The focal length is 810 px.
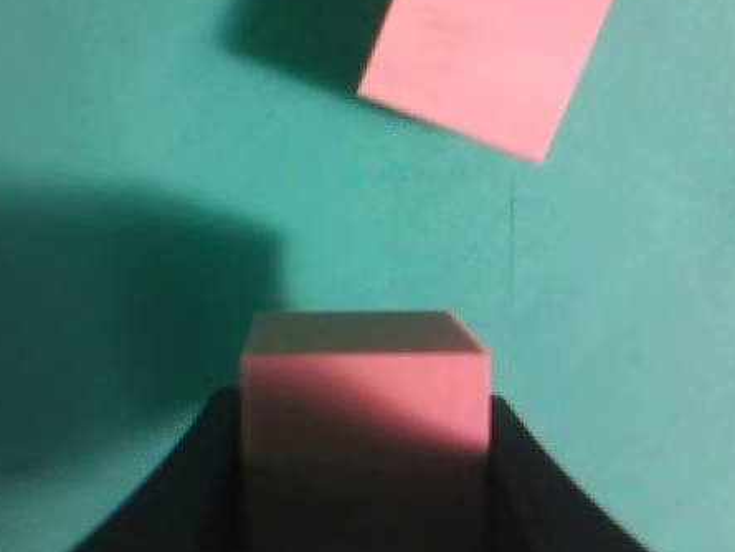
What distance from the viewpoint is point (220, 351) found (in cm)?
15.9

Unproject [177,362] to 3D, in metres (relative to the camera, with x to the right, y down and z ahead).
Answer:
(-0.037, 0.017, 0.159)

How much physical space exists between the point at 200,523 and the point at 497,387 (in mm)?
88

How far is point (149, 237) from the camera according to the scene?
0.500 ft

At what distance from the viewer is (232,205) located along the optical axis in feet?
0.498

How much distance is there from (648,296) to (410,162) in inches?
2.12

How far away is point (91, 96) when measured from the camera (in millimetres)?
145

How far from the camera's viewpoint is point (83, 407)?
16.0cm

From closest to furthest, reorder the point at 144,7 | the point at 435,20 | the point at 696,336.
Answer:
the point at 435,20, the point at 144,7, the point at 696,336

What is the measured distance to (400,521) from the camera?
102 mm

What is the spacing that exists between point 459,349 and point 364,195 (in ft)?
0.189

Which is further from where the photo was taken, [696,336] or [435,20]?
[696,336]

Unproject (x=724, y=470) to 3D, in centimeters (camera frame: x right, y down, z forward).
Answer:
(7.3, 3.9, 17.0)

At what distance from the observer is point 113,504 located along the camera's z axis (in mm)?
165

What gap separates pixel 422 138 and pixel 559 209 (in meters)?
0.030

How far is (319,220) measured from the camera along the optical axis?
0.153m

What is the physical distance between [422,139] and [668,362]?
6.7cm

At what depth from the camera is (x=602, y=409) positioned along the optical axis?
0.544 feet

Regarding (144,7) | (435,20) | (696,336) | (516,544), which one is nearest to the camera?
(516,544)

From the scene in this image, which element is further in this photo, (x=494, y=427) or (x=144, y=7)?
(x=144, y=7)

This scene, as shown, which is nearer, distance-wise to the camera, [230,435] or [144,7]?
[230,435]

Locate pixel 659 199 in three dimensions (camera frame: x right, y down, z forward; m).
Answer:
(0.056, -0.015, 0.156)

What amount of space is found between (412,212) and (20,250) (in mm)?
74
